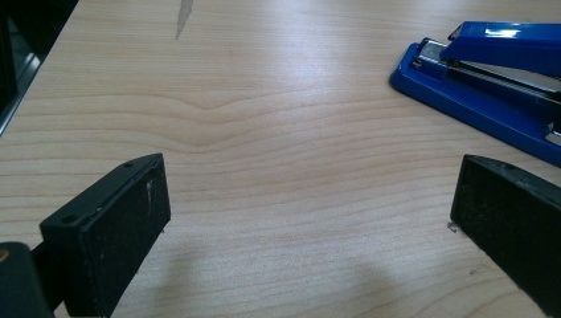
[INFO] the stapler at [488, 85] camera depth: 17cm.
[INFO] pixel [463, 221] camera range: 8cm.
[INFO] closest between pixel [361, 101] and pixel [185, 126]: Pixel [185, 126].
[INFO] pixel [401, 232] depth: 12cm.
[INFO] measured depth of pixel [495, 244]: 7cm.
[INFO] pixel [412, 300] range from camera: 11cm.
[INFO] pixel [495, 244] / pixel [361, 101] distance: 11cm.
